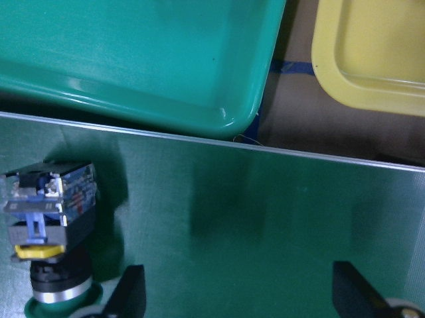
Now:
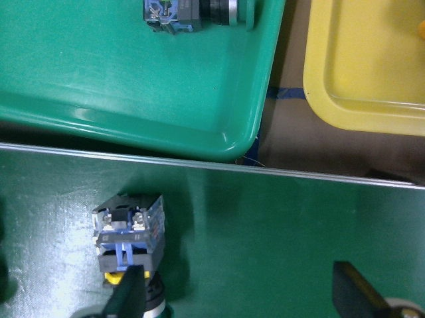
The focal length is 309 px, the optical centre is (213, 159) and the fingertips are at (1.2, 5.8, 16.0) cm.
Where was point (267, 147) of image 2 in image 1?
[268, 126]
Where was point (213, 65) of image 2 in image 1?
[212, 32]
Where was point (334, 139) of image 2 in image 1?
[341, 119]
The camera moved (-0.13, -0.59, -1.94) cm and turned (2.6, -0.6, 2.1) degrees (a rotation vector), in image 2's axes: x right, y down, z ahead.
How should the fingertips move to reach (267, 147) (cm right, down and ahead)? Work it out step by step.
Match in image 1: (268, 126)
Lens distortion: small
Without the rotation = (268, 126) rotated by (-2.6, 0.6, -2.1) degrees = (270, 138)
Shift in y = 138 - 147 = -9 px, too small to triangulate
Estimated depth ≈ 25.1 cm
Right of the camera = (x - centre x) × depth / focal length = (267 - 213) × 25.1 / 309 = 4.4 cm
Down from the camera = (y - centre y) × depth / focal length = (147 - 159) × 25.1 / 309 = -1.0 cm
Offset = (right, down, depth) - fingertips = (4.4, -1.0, 25.1) - (1.2, 5.8, 16.0) = (3.2, -6.8, 9.1) cm
Between the fingers? no
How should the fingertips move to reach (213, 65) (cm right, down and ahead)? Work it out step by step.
Match in image 1: (212, 32)
Lens distortion: small
Without the rotation = (212, 32) rotated by (-2.6, 0.6, -2.1) degrees = (211, 48)
Shift in y = 48 - 65 = -17 px
Pixels from centre = 48 - 159 = -111 px
Depth = (focal length × move down - pixels from centre × move ahead) / shift = (309 × (-0.59) - (-111) × (-1.94)) / (-17) = (-182.31 - 215.34) / (-17) = -397.65 / (-17) = 23.4 cm
Right of the camera = (x - centre x) × depth / focal length = (213 - 213) × 23.4 / 309 = 0.0 cm
Down from the camera = (y - centre y) × depth / focal length = (65 - 159) × 23.4 / 309 = -7.1 cm
Offset = (right, down, depth) - fingertips = (0.0, -7.1, 23.4) - (1.2, 5.8, 16.0) = (-1.2, -12.9, 7.4) cm
Between the fingers? no
